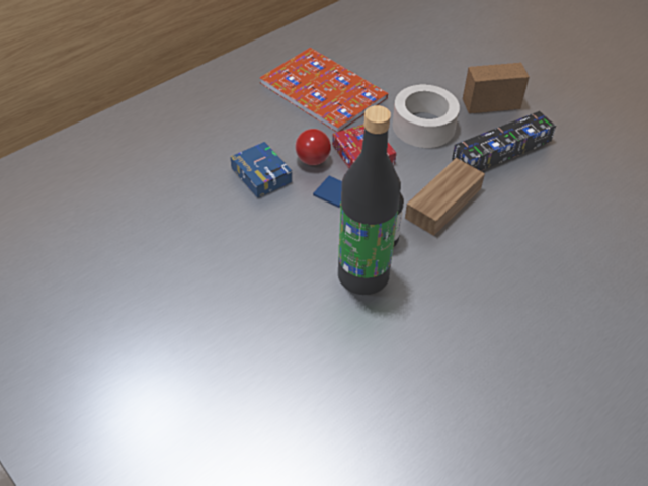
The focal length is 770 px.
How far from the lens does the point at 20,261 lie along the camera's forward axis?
112.9 cm

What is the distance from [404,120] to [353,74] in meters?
0.185

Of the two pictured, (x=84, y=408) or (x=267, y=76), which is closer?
(x=84, y=408)

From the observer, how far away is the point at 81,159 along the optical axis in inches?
50.00

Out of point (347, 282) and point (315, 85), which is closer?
point (347, 282)

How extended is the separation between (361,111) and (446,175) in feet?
0.738

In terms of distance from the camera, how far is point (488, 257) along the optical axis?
1.147 meters

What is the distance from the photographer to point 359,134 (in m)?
1.282

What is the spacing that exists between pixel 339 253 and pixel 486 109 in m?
0.468

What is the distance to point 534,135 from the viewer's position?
1.276m

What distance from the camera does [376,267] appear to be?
41.53 inches

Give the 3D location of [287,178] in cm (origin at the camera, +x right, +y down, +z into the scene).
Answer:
(-5.9, -10.3, 123.0)

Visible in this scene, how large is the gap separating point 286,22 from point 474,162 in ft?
1.949

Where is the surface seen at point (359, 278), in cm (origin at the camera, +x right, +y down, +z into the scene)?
(5.0, 5.0, 107.2)

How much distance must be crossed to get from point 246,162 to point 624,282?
60.7 cm

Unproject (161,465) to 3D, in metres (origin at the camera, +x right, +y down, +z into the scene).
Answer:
(-0.195, 0.266, 0.928)

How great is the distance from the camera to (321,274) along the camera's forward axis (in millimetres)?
1121

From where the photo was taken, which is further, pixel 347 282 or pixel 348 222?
pixel 347 282

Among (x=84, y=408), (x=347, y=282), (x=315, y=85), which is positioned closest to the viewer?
(x=84, y=408)

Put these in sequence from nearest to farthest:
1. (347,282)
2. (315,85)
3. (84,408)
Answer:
1. (84,408)
2. (347,282)
3. (315,85)

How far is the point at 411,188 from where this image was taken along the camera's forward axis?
123.9 centimetres

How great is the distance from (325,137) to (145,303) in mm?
391

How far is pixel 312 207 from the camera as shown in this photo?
47.60 inches
